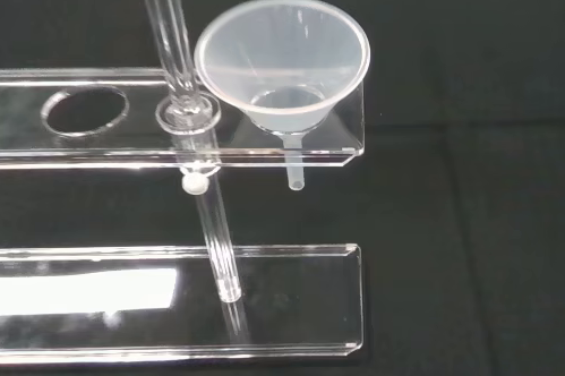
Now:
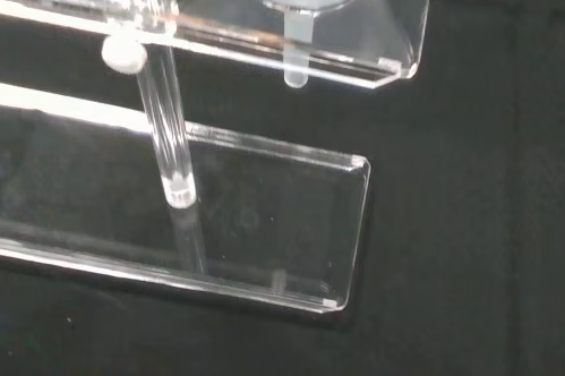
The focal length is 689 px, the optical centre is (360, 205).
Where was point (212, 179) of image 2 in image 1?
[250, 280]
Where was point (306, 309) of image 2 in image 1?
[334, 355]
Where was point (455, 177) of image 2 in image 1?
[423, 245]
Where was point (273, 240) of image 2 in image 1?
[301, 312]
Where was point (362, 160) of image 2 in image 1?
[354, 246]
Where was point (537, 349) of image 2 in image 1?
[508, 349]
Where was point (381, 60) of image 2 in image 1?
[343, 148]
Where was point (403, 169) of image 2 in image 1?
[385, 247]
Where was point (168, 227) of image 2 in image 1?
[224, 318]
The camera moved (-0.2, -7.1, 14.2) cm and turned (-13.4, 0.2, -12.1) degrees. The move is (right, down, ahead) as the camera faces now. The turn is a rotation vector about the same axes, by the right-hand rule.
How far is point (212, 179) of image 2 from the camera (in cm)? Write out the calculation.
In image 1: (250, 280)
Lens distortion: small
With the camera's turn undone = (250, 280) rotated by (13.4, -0.2, 12.1) degrees = (251, 94)
Disparity in y = 94 − 179 = -85 px
Pixels from centre = 94 − 205 = -111 px
Depth = (focal length × move down − pixels from centre × move ahead) ÷ disparity = (689 × (-7.1) − (-111) × 14.2) ÷ (-85) = (-4891.9 − (-1576.2)) ÷ (-85) = -3315.7 ÷ (-85) = 39.0 cm
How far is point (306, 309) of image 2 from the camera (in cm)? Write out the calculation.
In image 1: (334, 355)
Lens distortion: small
With the camera's turn undone = (334, 355) rotated by (13.4, -0.2, 12.1) degrees = (319, 184)
Disparity in y = 184 − 309 = -125 px
Pixels from centre = 184 − 205 = -21 px
Depth = (focal length × move down − pixels from centre × move ahead) ÷ disparity = (689 × (-7.1) − (-21) × 14.2) ÷ (-125) = (-4891.9 − (-298.2)) ÷ (-125) = -4593.7 ÷ (-125) = 36.7 cm
